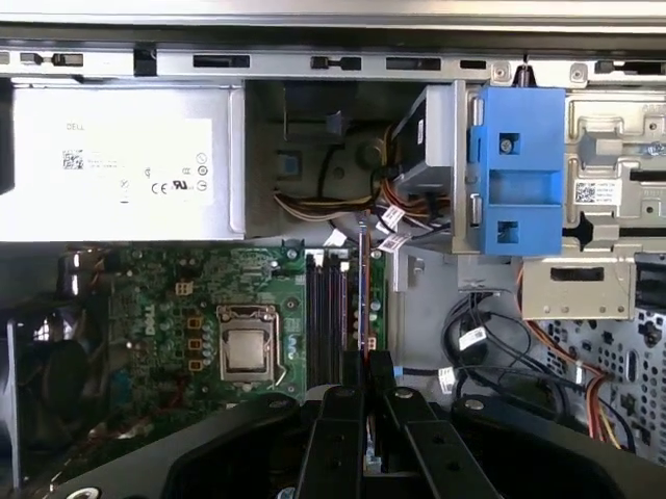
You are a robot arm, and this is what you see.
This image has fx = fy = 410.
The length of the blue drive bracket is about 3.2 in.
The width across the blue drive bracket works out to 1.7 in.
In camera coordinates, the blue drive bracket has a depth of 7.9 in.
